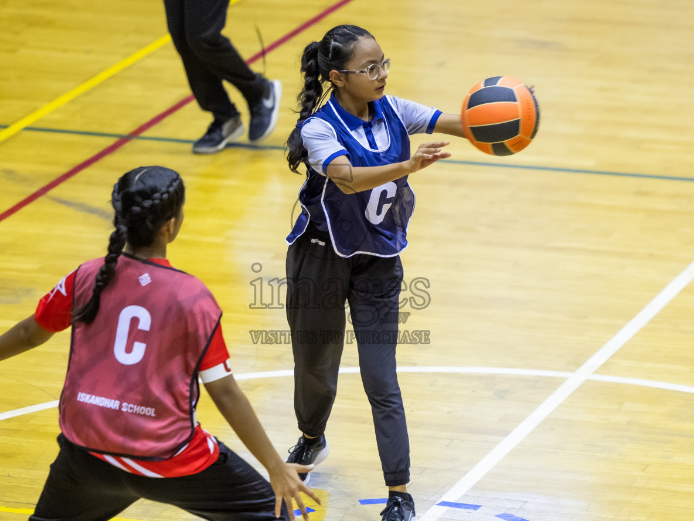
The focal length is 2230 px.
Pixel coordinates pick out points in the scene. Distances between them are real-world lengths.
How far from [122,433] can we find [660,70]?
12197 mm

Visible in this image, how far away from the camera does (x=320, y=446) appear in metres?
8.58

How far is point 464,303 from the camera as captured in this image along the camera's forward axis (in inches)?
445

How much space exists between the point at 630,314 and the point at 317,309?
3.67 metres

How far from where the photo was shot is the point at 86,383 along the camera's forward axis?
575 centimetres

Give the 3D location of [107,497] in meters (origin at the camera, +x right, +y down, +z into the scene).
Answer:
(-0.64, 0.63, 5.96)

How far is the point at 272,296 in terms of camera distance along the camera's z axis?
11.5 metres

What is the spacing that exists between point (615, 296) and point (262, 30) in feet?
27.0

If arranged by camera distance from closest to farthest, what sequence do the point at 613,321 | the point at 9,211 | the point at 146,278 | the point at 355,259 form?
the point at 146,278 < the point at 355,259 < the point at 613,321 < the point at 9,211

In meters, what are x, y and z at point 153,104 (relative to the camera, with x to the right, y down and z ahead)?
(-1.42, -1.14, 16.32)

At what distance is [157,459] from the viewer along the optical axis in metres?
5.75

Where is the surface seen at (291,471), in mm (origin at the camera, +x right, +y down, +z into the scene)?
(-148, 561, 5939)

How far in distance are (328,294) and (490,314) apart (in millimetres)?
3470

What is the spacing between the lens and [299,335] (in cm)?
792

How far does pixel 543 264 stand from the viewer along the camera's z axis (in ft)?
39.4

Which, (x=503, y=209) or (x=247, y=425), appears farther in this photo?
(x=503, y=209)

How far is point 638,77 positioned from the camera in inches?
674

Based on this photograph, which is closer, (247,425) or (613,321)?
(247,425)

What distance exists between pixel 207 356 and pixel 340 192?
1.84 m

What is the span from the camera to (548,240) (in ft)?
41.1

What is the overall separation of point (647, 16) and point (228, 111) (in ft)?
19.8

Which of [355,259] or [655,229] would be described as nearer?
[355,259]

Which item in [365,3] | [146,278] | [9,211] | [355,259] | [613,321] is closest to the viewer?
[146,278]
